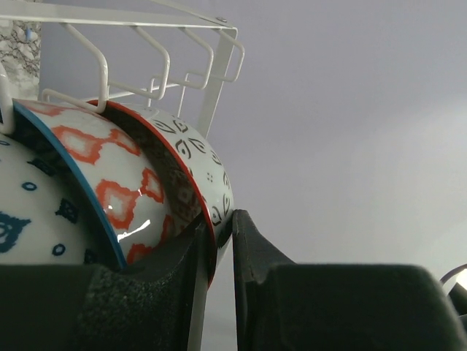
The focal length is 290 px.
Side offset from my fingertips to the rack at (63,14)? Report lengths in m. Left: 0.059 m
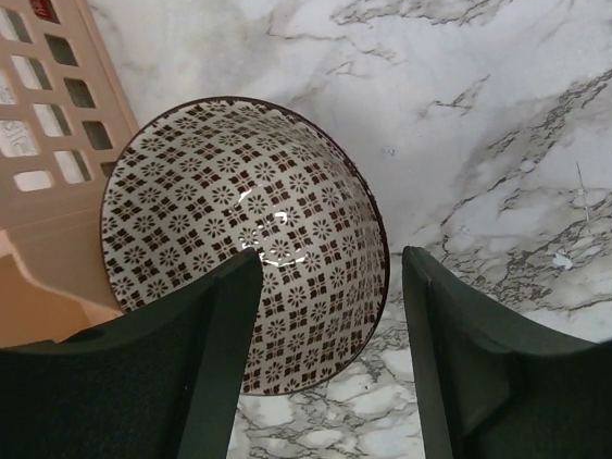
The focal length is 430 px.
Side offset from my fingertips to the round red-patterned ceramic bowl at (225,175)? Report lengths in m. Left: 0.051 m
